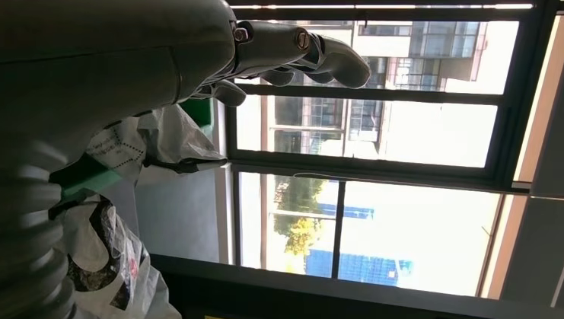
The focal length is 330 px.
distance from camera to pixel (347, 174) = 2.76 m
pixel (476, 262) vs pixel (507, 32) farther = pixel (476, 262)
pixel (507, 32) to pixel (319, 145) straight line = 1.56 m
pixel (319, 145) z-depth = 2.82 m
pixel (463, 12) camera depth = 2.31 m
